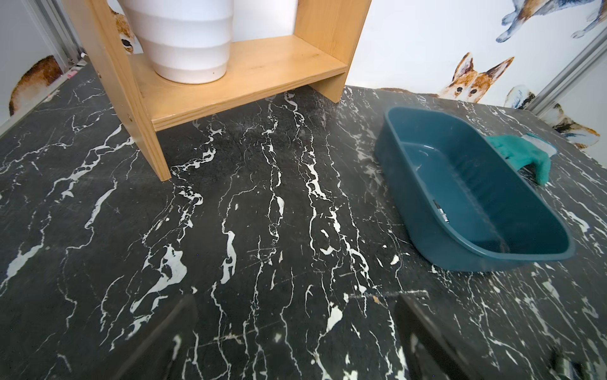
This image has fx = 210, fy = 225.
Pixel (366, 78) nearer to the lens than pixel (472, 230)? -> no
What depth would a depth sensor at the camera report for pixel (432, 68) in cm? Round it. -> ~54 cm
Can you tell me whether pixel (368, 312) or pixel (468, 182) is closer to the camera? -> pixel (368, 312)
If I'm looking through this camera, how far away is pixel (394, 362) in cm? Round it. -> ~19 cm
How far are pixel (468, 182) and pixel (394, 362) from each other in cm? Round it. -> ~29 cm
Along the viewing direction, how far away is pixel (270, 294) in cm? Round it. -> ~20 cm
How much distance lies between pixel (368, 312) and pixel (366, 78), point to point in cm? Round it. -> ~51 cm
